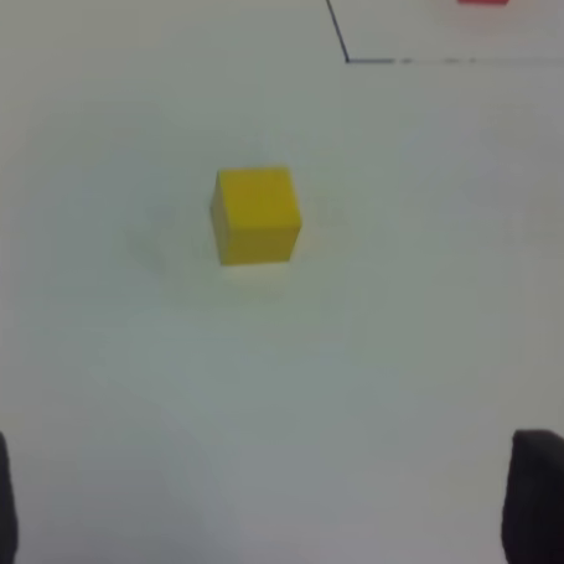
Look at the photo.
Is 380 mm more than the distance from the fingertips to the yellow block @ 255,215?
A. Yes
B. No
A
